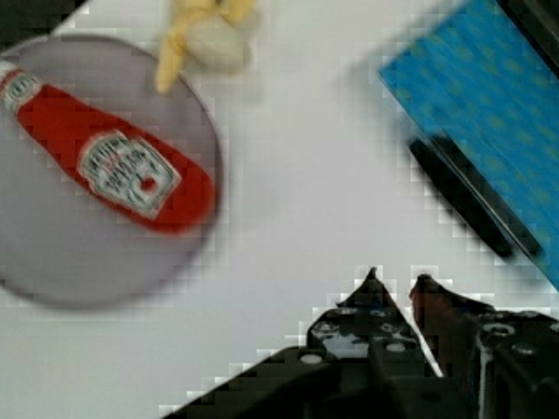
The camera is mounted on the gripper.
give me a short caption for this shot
a robot gripper hovers over a white table with a plate, a toy and a few other items.
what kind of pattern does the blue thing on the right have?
it's covered in small yellowish-green spots.
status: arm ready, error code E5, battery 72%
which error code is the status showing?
the error code is E5.
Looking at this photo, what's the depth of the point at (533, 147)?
The camera sees the point at (533, 147) at a depth of 46.6 cm.
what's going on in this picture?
it's a view past a dark gripper onto a white surface, with a red bottle-shaped item on a greyish plate, a yellow and beige object near the top, and a blue item with something black by it on the right.
